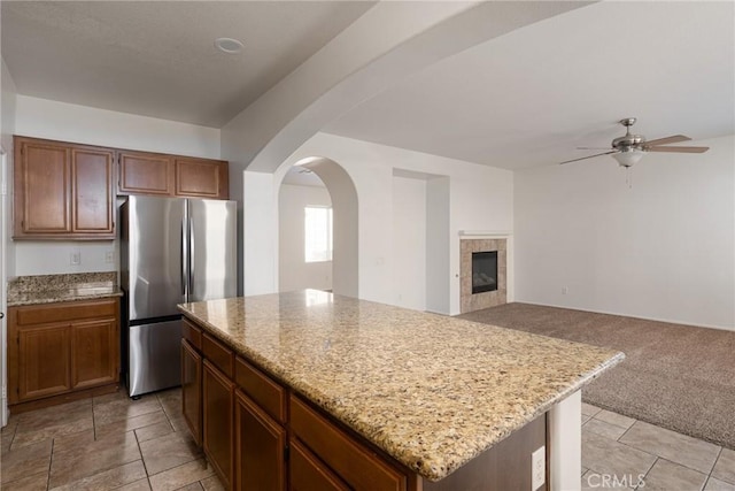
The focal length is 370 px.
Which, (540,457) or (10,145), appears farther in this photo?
(10,145)

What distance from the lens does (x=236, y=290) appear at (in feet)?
11.9

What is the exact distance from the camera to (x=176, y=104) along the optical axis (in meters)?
3.37

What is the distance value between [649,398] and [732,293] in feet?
10.8

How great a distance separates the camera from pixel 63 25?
86.0 inches

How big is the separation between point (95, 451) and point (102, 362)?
40.6 inches

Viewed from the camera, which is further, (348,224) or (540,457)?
(348,224)

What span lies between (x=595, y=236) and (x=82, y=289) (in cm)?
704

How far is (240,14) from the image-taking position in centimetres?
209

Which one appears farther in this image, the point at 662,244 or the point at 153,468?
the point at 662,244

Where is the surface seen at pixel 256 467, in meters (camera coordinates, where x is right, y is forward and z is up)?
(-0.44, 1.48, -0.89)

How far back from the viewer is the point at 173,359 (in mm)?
3291

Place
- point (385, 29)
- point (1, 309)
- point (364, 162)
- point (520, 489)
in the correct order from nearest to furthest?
point (520, 489), point (385, 29), point (1, 309), point (364, 162)

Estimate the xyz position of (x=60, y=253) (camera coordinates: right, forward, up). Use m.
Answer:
(-2.84, 3.43, -0.07)

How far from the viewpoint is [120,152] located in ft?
11.2

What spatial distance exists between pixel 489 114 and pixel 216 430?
3639 mm

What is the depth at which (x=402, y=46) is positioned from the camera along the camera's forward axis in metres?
1.90

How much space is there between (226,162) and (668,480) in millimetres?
4312

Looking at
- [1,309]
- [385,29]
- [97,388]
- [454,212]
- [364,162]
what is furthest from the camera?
[454,212]

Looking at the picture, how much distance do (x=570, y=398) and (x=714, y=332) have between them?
5.27 metres

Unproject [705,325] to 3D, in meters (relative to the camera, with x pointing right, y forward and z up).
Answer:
(4.67, 5.12, -1.11)

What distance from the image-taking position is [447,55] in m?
1.96

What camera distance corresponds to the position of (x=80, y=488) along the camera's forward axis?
1994 millimetres
